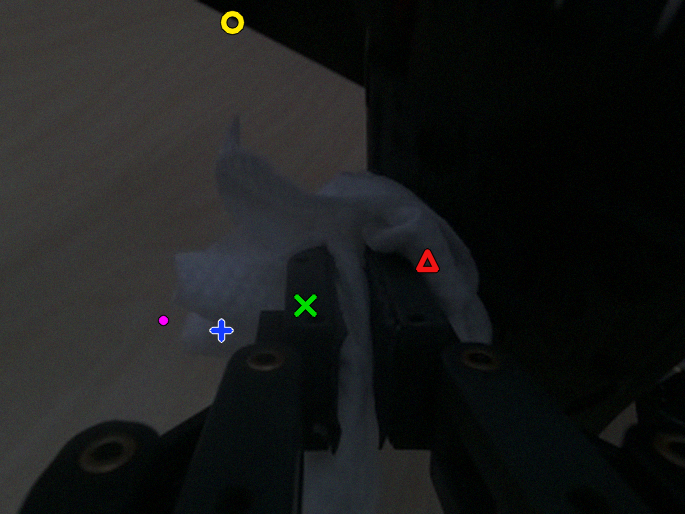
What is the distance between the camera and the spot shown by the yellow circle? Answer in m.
about 0.413 m
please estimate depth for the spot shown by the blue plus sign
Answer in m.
about 0.117 m
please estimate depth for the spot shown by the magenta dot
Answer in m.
about 0.190 m
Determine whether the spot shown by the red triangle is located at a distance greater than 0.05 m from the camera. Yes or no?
yes
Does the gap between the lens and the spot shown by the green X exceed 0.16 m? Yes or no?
no
